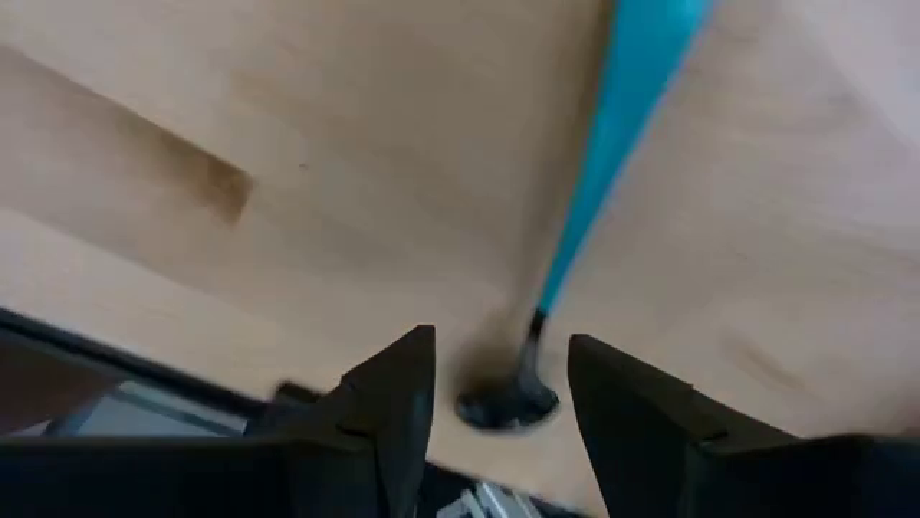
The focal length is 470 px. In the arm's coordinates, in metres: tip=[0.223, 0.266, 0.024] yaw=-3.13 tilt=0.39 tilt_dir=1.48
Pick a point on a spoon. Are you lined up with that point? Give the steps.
Spoon: pixel (572, 235)
Going straight down, the gripper lands at: (506, 270)
Offset right in the picture ≈ 0.016 m
Offset up in the picture ≈ 0.013 m
Picture right, in the arm's axes = (cos(yaw), sin(yaw)) = (cos(-3.13), sin(-3.13)) = (-1.000, -0.012)
Picture up, in the arm's axes = (-sin(yaw), cos(yaw)) = (0.012, -1.000)
Move = offset right * picture right + offset up * picture up = 0.016 * (-1.000, -0.012) + 0.013 * (0.012, -1.000) = (-0.016, -0.013) m
Goal = tip + move = (0.223, 0.266) + (-0.016, -0.013) = (0.207, 0.253) m
Length of the move = sqrt((-0.016)^2 + (-0.013)^2) = 0.021 m
Lined up (within 0.02 m)? 0.021 >= 0.02, so no
